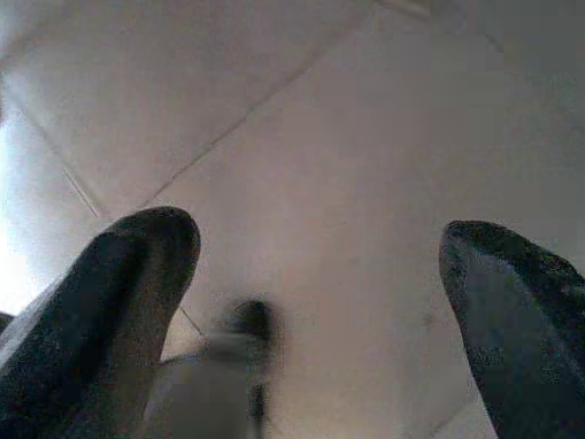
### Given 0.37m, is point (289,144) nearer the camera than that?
no

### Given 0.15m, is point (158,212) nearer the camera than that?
yes

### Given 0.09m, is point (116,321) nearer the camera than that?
yes

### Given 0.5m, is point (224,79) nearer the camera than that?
no

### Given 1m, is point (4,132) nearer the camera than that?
yes

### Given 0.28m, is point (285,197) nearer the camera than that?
no

